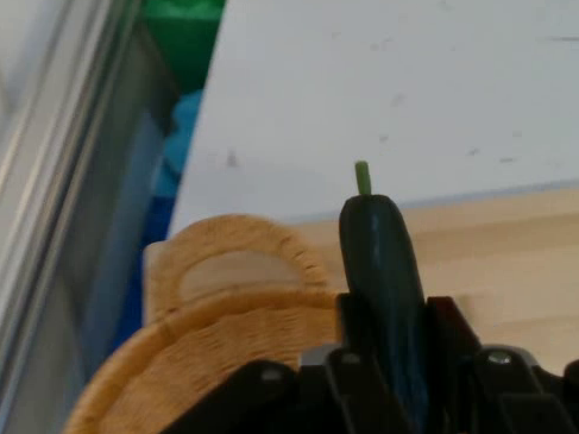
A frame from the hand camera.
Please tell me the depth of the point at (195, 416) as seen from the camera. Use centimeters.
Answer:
11.8 cm
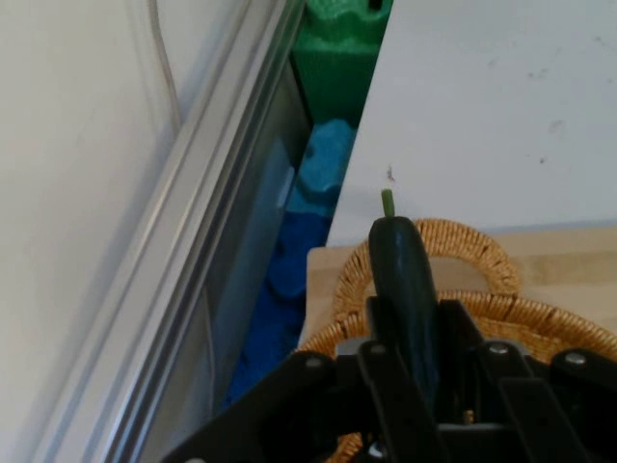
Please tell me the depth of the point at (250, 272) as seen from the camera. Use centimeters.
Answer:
86.1 cm
